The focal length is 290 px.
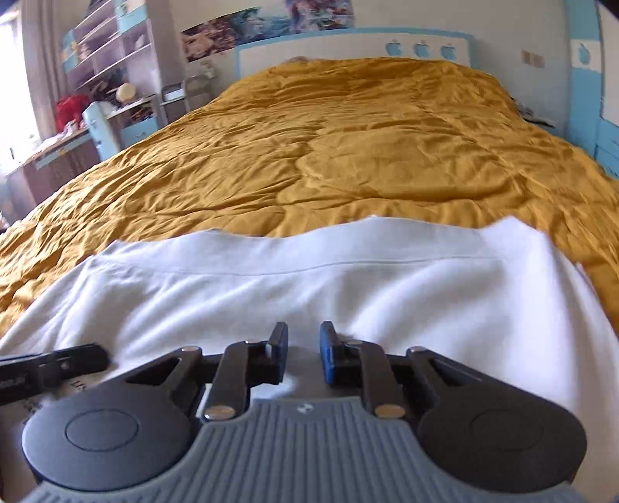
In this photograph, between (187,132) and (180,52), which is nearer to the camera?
(187,132)

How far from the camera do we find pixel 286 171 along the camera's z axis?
1.312 ft

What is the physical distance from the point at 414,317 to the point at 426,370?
2.26 inches

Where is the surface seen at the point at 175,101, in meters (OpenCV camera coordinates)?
(-0.834, -1.009, 1.494)

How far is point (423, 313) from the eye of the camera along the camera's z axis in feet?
0.423

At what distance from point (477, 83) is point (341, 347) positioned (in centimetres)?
151.0

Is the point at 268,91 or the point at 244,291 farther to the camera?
the point at 268,91

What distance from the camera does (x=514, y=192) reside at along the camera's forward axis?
11.28 inches

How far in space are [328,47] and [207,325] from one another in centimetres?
181.1

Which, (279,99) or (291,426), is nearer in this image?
(291,426)

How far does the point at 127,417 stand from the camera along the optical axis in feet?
0.156

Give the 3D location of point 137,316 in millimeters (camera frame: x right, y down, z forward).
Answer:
(-107, 34, 158)

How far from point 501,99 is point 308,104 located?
88.6 cm

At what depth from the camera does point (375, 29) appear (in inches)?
49.47

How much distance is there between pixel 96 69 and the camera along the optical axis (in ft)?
5.189

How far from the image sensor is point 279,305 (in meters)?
0.147

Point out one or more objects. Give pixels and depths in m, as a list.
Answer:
- light-blue chair [103, 128]: 0.924 m

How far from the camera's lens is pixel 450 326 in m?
0.122
